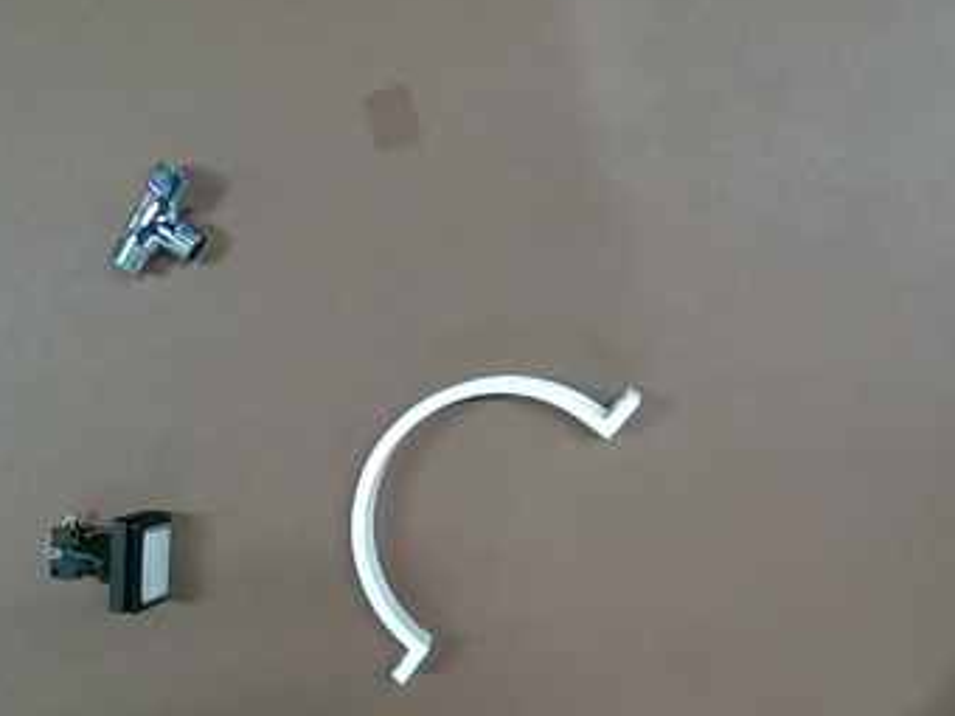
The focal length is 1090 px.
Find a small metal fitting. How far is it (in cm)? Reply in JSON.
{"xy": [155, 231], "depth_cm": 55.9}
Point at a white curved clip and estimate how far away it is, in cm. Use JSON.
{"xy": [506, 386], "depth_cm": 57.2}
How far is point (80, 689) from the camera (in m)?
0.603
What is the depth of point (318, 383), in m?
0.581
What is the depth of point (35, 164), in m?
0.568
